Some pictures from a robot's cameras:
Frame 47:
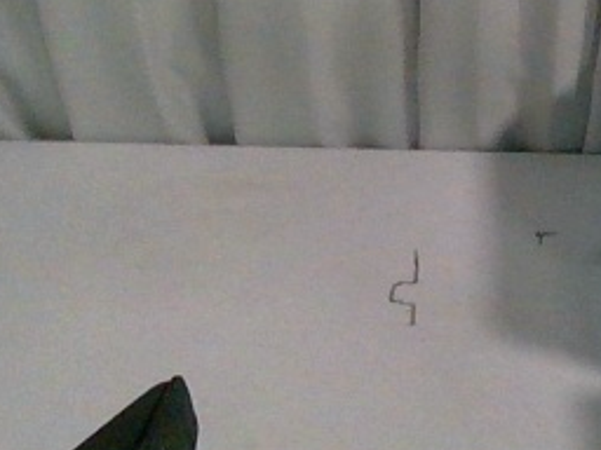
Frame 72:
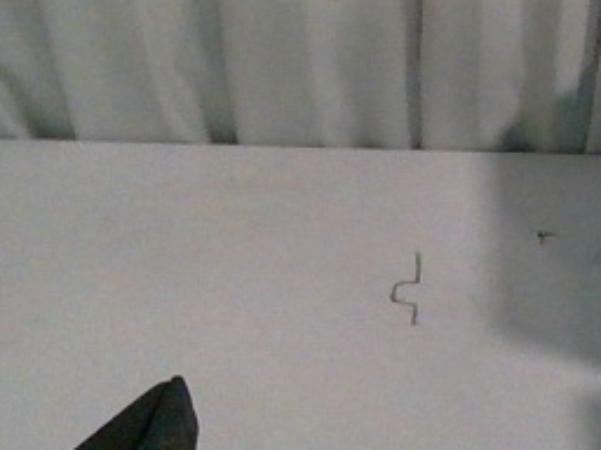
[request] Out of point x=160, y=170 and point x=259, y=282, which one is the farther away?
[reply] Point x=160, y=170
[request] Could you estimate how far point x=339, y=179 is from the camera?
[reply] 657 mm
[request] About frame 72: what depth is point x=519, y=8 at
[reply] 602 mm
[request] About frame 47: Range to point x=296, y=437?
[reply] 463 mm
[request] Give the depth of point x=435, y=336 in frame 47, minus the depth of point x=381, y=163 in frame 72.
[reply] -160 mm
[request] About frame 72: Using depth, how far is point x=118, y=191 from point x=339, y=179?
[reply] 149 mm
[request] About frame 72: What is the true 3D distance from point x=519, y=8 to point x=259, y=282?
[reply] 246 mm
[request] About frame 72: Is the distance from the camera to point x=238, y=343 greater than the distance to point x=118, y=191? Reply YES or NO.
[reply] NO
